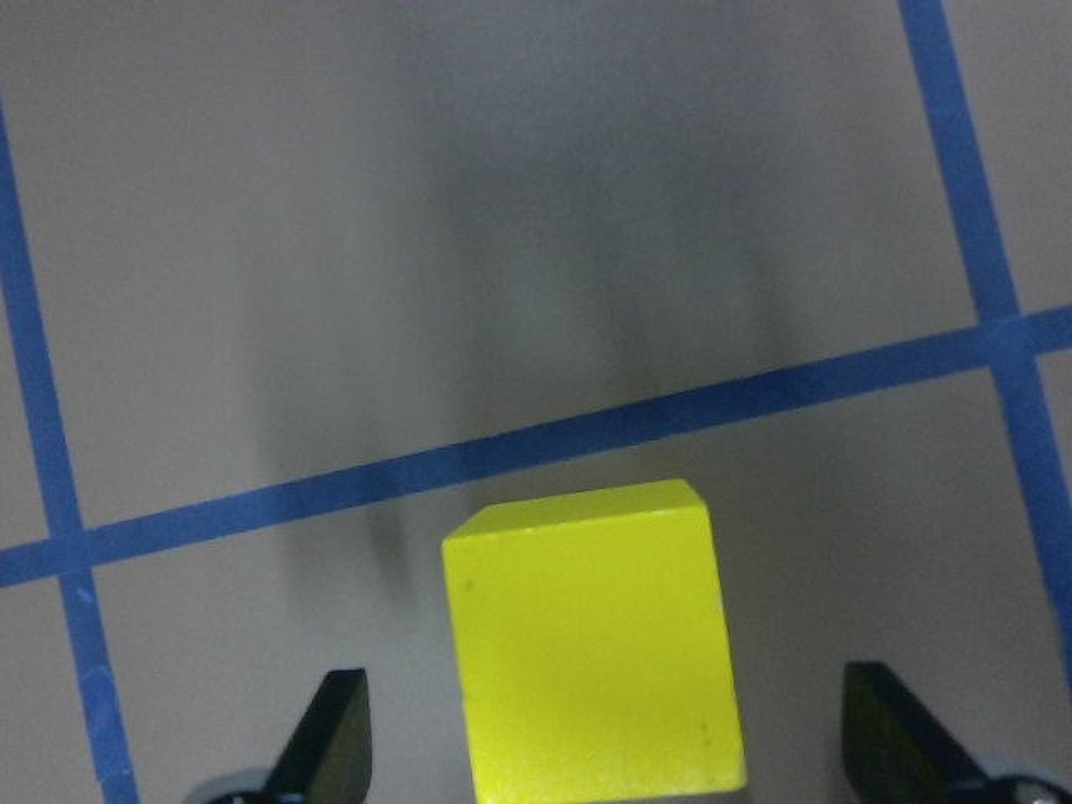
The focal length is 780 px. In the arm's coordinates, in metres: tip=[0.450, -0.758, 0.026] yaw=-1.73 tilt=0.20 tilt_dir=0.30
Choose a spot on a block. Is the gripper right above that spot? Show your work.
Block: pixel (587, 595)
Where the gripper would land: (600, 683)
Gap right in the image: about -0.002 m
Gap up in the image: about 0.022 m
Image right, in the arm's axes = (cos(yaw), sin(yaw)) = (cos(-1.73), sin(-1.73)) = (-0.159, -0.987)
Image up, in the arm's axes = (-sin(yaw), cos(yaw)) = (0.987, -0.159)
Move = gap right * image right + gap up * image up = -0.002 * (-0.159, -0.987) + 0.022 * (0.987, -0.159) = (0.022, -0.002) m
Goal = tip + move = (0.450, -0.758) + (0.022, -0.002) = (0.472, -0.760) m
Length of the move = sqrt(0.022^2 + (-0.002)^2) = 0.022 m
Lined up (within 0.02 m)? 0.022 >= 0.02, so no
